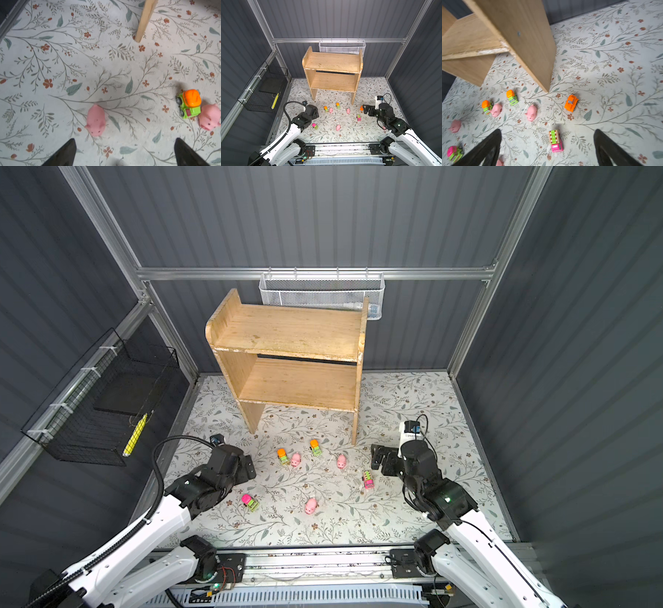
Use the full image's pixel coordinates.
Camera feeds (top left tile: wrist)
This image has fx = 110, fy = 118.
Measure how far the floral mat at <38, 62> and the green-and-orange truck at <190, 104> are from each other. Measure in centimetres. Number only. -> 30.3
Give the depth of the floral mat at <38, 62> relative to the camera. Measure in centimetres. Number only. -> 21.6
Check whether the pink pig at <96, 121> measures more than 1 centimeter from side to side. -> Yes
